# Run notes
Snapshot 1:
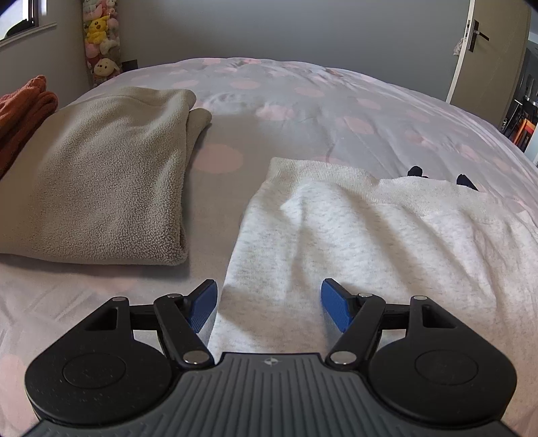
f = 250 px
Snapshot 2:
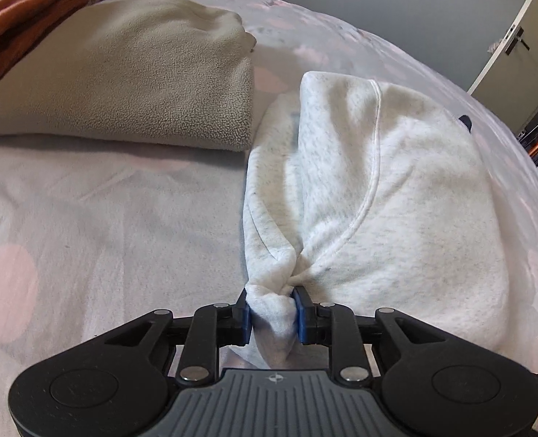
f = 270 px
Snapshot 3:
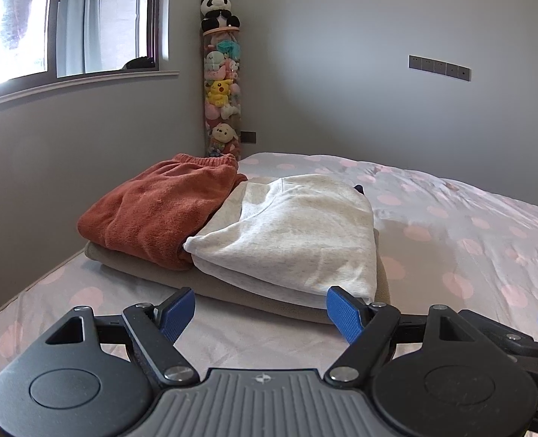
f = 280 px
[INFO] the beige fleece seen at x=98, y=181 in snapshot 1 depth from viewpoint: 7.2 in
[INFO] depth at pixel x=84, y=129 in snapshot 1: 8.1 in
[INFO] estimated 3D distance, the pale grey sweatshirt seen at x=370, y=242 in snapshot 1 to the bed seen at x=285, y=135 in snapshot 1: 9.6 in
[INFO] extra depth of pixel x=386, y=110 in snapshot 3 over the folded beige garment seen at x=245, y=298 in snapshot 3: 48.3 in
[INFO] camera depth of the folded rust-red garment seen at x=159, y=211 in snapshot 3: 17.2 in
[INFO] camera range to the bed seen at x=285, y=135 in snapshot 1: 14.2 in
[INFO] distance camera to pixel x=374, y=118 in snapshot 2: 8.6 in
